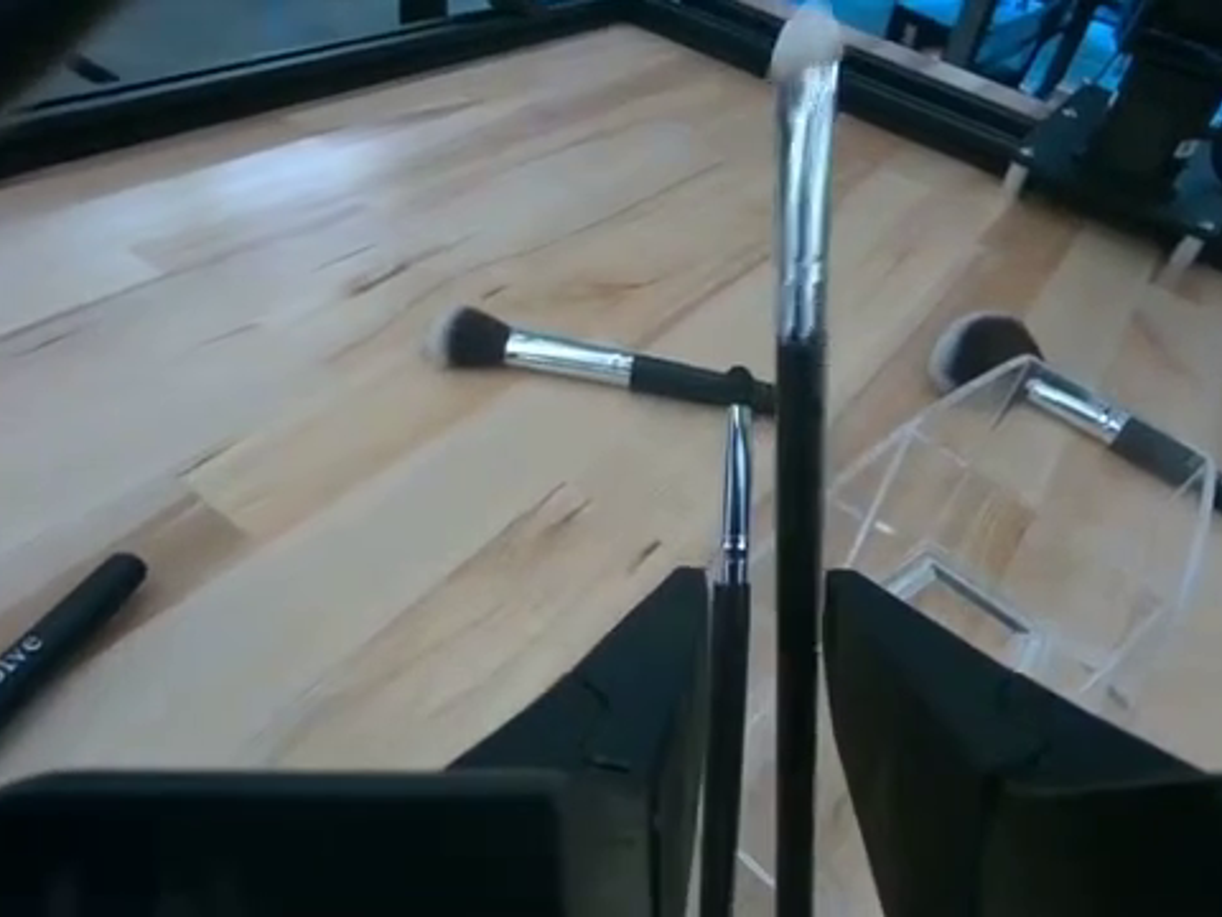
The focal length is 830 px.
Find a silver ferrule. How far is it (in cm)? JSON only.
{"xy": [556, 355], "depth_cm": 30.7}
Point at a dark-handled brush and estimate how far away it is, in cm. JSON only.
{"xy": [986, 340], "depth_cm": 35.9}
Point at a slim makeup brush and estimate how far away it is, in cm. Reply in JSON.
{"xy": [472, 342], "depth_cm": 30.0}
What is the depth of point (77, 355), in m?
0.274
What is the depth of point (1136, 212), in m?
0.484
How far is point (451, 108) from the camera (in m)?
0.461
